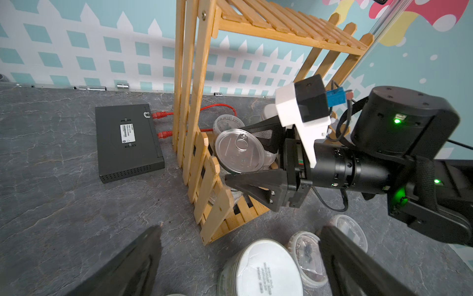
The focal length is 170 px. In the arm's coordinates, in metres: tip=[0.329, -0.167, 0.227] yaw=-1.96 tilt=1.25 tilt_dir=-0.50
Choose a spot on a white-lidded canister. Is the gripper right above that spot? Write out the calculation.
White-lidded canister: at (261, 271)
Spot straight below the gripper: (196, 282)
Error right in the image ≈ 0.064 m
Error up in the image ≈ 0.002 m
Image right, in the arm's axes = (cos(yaw), sin(yaw)) = (cos(-1.96), sin(-1.96)) = (-0.379, -0.925)
Image up, in the arm's axes = (-sin(yaw), cos(yaw)) = (0.925, -0.379)
Move = error right × image right + error up × image up = 0.064 × (-0.379, -0.925) + 0.002 × (0.925, -0.379) = (-0.022, -0.060) m
Target = tip + move = (0.329, -0.167) + (-0.022, -0.060) = (0.307, -0.227) m
Distance to move = √((-0.022)² + (-0.060)²) = 0.064 m
Lined up (within 0.02 m)? 0.064 ≥ 0.02, so no
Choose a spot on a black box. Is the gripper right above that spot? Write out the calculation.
Black box: at (128, 149)
Spot straight below the gripper: (196, 282)
Error right in the image ≈ -0.158 m
Error up in the image ≈ 0.176 m
Image right, in the arm's axes = (cos(yaw), sin(yaw)) = (cos(-1.96), sin(-1.96)) = (-0.379, -0.925)
Image up, in the arm's axes = (-sin(yaw), cos(yaw)) = (0.925, -0.379)
Move = error right × image right + error up × image up = -0.158 × (-0.379, -0.925) + 0.176 × (0.925, -0.379) = (0.223, 0.079) m
Target = tip + move = (0.329, -0.167) + (0.223, 0.079) = (0.552, -0.088) m
Distance to move = √(0.223² + 0.079²) = 0.237 m
Lined up (within 0.02 m)? 0.237 ≥ 0.02, so no
